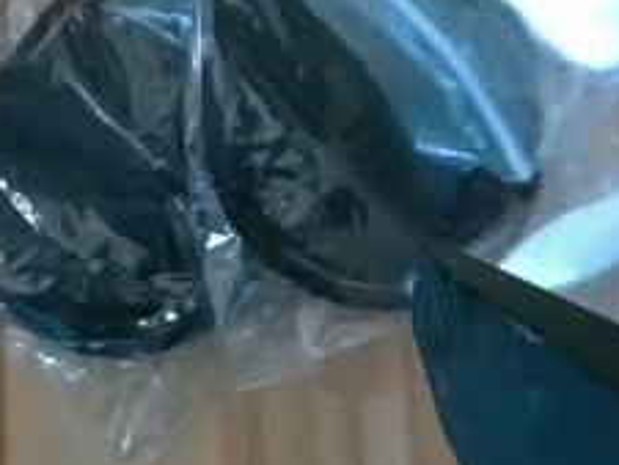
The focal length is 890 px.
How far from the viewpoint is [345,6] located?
0.638 ft

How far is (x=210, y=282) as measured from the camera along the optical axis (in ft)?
0.634

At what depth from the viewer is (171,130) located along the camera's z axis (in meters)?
0.194

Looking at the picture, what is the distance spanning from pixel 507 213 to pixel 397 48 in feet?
0.133

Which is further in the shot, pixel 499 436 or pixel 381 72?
pixel 381 72

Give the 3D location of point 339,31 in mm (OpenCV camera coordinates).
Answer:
(6, -43, 194)

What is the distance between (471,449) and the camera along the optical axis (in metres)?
0.101

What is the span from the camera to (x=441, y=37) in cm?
19.4

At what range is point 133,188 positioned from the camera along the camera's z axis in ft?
0.631

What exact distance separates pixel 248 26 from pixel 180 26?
0.053ft

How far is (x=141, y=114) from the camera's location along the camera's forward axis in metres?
0.195

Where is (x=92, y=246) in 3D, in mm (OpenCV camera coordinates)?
(-48, 3, 192)

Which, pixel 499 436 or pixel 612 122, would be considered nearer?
pixel 499 436

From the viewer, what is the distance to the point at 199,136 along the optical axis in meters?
0.192

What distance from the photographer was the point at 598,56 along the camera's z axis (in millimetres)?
194

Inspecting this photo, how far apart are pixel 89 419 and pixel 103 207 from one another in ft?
0.157

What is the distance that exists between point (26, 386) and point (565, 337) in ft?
0.467

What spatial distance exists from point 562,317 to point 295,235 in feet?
0.333

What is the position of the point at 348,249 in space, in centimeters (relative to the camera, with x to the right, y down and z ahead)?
(0.7, 0.3, 19.2)

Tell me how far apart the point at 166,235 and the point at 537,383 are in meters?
0.116
